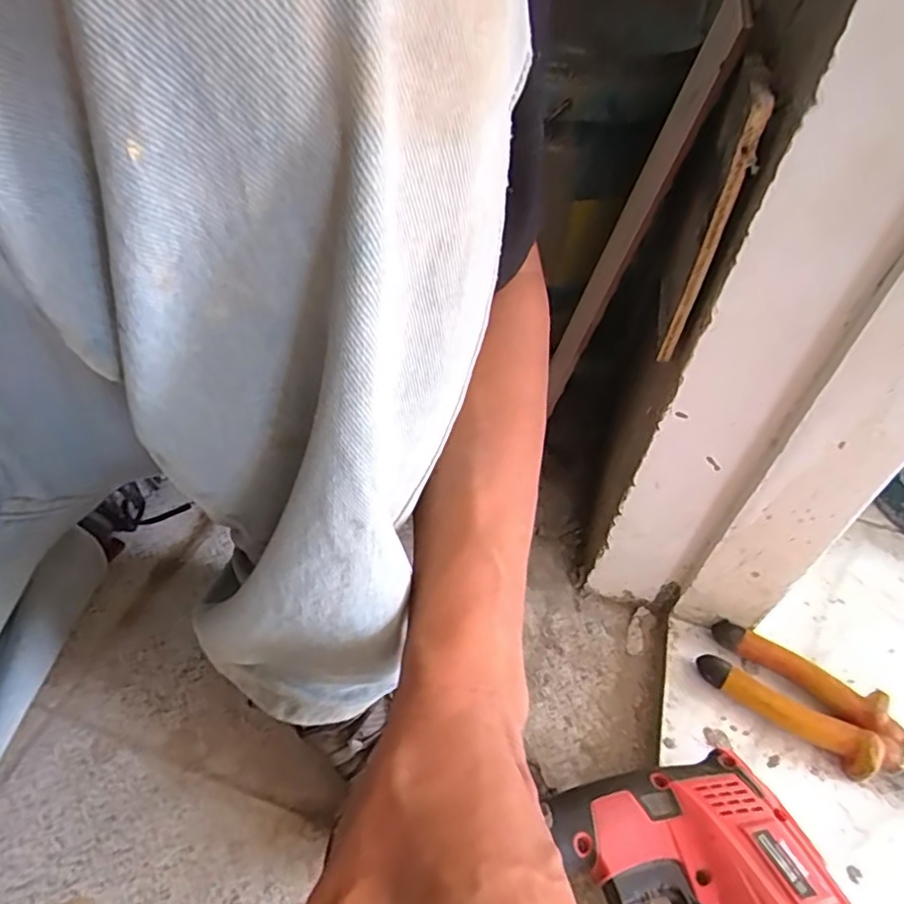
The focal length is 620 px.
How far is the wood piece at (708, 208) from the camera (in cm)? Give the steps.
Edges: (764, 63), (658, 362)
Actual size ≈ 19.3 cm
Apparent size = √((764 − 658)² + (362 − 63)²) = 317 px
Distance = focal length × actual size ÷ apparent size = 620 × 19.3 ÷ 317 = 37.7 cm
